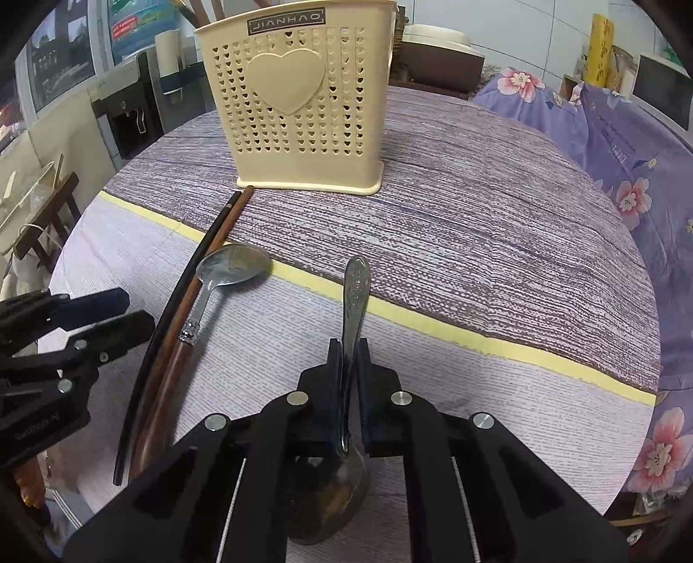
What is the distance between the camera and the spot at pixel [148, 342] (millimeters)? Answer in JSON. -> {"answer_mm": 129}
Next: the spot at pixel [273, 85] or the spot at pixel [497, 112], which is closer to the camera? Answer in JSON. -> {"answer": "spot at pixel [273, 85]"}
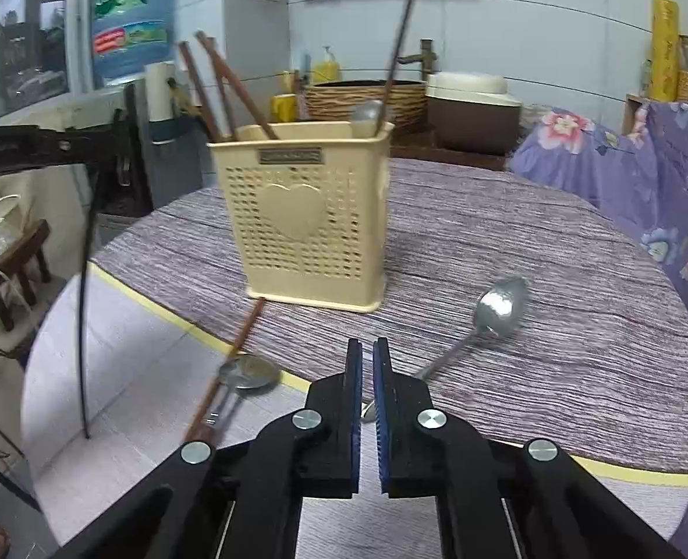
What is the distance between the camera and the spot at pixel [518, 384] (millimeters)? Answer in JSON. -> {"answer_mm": 237}
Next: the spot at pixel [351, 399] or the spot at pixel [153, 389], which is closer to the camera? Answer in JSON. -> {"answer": "spot at pixel [351, 399]"}
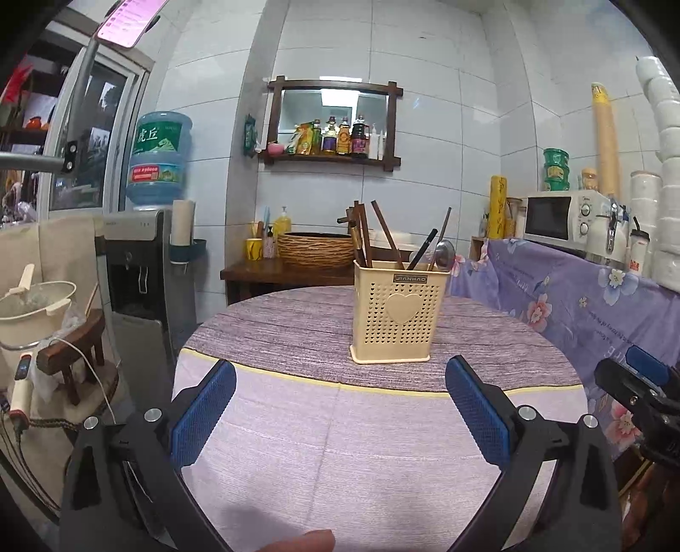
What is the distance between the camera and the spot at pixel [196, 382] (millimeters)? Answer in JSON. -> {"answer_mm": 303}
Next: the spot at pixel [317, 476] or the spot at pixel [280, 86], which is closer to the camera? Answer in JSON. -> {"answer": "spot at pixel [317, 476]"}
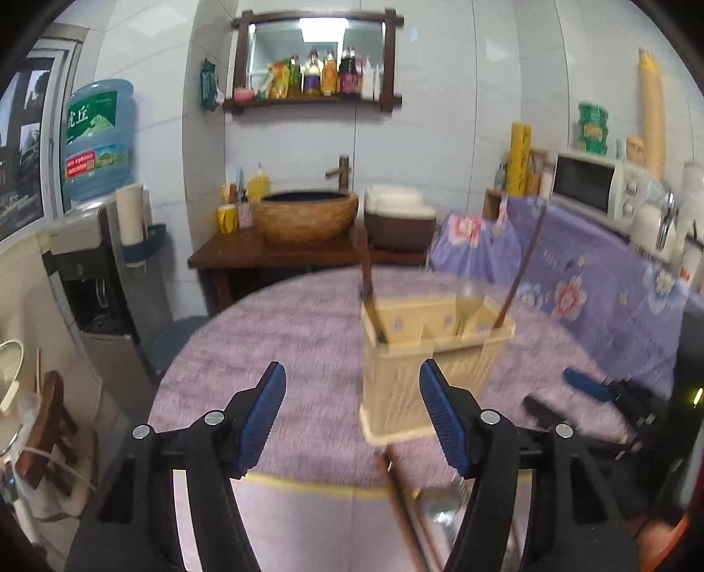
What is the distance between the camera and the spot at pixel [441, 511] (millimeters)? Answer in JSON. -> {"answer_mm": 202}
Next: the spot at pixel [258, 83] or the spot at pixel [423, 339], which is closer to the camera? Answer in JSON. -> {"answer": "spot at pixel [423, 339]"}
